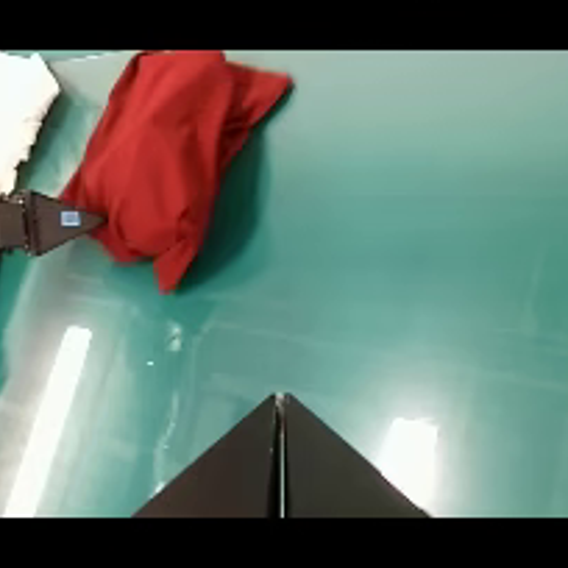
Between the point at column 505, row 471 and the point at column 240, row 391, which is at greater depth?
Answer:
The point at column 240, row 391 is the more distant one.
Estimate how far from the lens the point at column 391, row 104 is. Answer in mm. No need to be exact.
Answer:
Somewhere near 585 mm.
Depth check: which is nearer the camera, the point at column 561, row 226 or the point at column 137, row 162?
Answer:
The point at column 561, row 226 is closer to the camera.
